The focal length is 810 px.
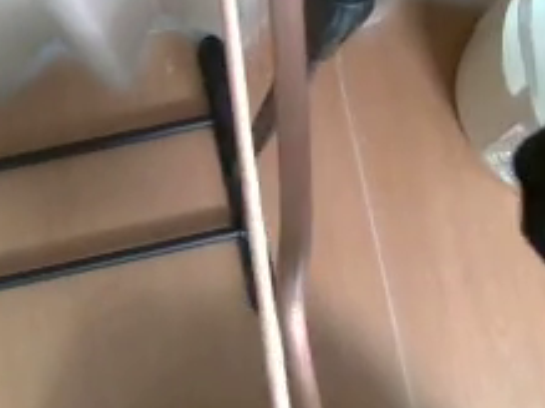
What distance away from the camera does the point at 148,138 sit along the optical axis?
46.91 inches

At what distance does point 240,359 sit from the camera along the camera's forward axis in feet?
3.908

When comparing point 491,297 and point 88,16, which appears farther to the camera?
point 491,297

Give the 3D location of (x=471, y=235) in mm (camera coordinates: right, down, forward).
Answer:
(288, 42, 1240)

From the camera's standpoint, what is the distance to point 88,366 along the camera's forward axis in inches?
46.03

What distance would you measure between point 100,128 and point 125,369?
347mm

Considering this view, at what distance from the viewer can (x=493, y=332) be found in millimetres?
1230

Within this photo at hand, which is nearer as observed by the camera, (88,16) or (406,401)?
(88,16)

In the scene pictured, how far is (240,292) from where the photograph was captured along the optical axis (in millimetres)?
1198

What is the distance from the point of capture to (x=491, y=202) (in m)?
1.248

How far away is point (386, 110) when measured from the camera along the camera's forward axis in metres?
1.247

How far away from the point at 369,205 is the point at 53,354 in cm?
50.1

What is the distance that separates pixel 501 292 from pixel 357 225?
0.752ft

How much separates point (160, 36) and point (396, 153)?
0.396 meters

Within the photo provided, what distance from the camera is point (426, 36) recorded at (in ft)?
4.150

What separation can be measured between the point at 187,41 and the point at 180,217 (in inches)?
10.51

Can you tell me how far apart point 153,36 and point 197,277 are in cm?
36.0

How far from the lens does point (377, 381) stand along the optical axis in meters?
1.207

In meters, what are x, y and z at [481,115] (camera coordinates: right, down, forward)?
(0.280, -0.122, 1.127)

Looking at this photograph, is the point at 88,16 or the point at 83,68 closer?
the point at 88,16

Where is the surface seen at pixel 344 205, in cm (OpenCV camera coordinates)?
(10.3, -0.1, 122.6)
